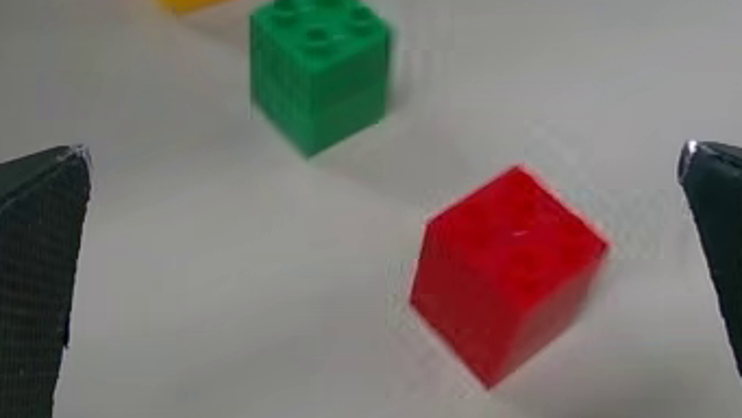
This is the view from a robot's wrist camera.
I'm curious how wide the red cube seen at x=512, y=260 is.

1.7 inches.

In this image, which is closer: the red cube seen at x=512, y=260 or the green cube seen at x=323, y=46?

The red cube.

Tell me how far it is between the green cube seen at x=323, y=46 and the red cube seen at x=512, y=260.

3.0 inches.

